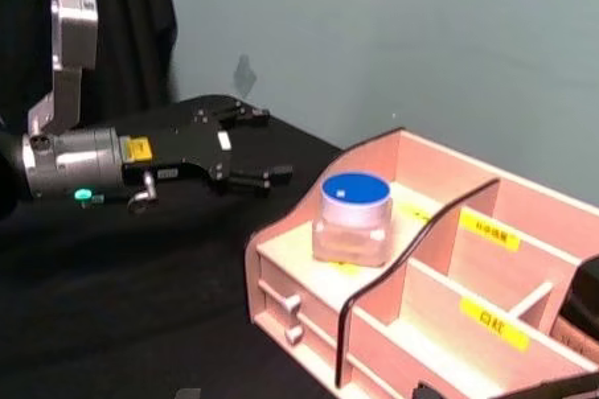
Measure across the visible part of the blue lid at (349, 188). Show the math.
Physical span ≈ 5.0 cm
Endpoints: (323, 188), (389, 188)
Span in the image = 389 − 323 = 66 px
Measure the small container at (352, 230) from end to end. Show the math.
Physical span ≈ 7.2 cm
Endpoints: (351, 172), (351, 263)
Span in the image = 263 − 172 = 91 px
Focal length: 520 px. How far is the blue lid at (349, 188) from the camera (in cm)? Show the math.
Depth = focal length × physical span / span in the image = 520 × 5.0 / 66 = 39.4 cm
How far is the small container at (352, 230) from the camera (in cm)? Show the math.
Depth = focal length × physical span / span in the image = 520 × 7.2 / 91 = 41.1 cm
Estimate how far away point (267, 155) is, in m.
0.754
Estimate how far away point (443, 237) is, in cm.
40.1
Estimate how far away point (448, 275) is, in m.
0.436
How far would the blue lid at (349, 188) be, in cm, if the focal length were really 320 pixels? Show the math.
Depth = focal length × physical span / span in the image = 320 × 5.0 / 66 = 24.2 cm
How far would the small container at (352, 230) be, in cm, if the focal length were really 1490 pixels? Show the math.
Depth = focal length × physical span / span in the image = 1490 × 7.2 / 91 = 117.9 cm
